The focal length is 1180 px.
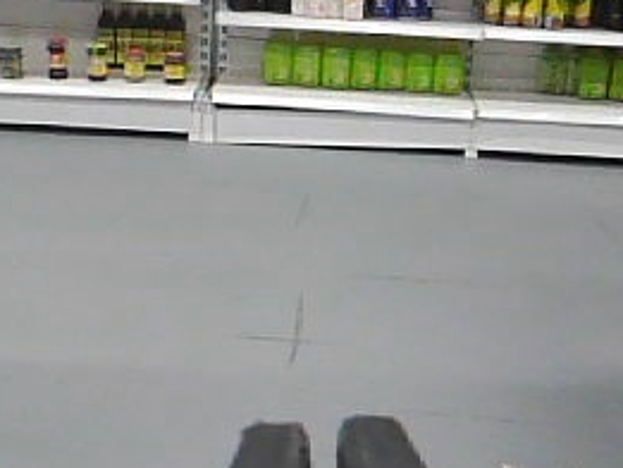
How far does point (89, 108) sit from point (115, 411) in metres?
1.973

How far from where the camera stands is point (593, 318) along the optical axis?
2.717 metres

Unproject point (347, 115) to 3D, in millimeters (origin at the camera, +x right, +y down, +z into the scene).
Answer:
(115, -396, 3930)

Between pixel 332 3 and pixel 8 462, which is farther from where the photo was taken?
pixel 332 3

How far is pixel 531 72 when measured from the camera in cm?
415.8

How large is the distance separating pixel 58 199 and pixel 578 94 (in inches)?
73.30

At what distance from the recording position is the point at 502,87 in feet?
13.732

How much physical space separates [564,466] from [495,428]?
0.533 feet

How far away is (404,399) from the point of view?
228.1 centimetres

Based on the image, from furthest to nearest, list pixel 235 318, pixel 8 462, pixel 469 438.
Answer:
pixel 235 318 > pixel 469 438 > pixel 8 462

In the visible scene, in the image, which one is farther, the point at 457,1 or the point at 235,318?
the point at 457,1

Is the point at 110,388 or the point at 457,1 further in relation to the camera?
the point at 457,1

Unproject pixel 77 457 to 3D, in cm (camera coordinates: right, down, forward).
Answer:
(-39.9, 37.9, 201.6)

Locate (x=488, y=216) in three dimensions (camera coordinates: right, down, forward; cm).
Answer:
(50.4, -5.2, 339.7)

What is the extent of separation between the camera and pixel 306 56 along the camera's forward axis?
13.246ft

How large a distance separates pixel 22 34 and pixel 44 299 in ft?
5.843

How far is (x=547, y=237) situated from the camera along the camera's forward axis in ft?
10.645

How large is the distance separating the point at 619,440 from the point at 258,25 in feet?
7.172

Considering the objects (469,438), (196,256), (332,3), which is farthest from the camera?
(332,3)

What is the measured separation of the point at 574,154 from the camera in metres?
3.938

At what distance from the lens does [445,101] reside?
157.93 inches

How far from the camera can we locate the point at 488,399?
230.0 cm

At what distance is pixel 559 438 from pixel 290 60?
7.148 ft
